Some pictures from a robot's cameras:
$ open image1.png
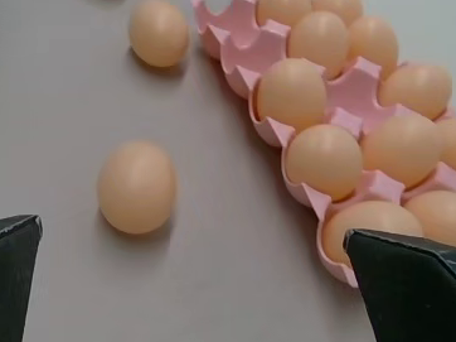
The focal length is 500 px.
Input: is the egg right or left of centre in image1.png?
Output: left
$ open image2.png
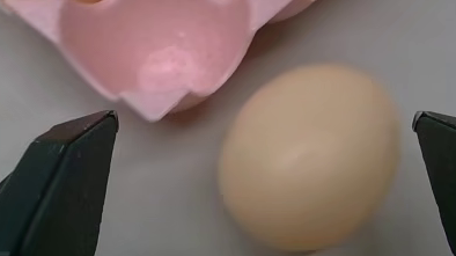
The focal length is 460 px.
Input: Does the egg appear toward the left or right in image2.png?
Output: right
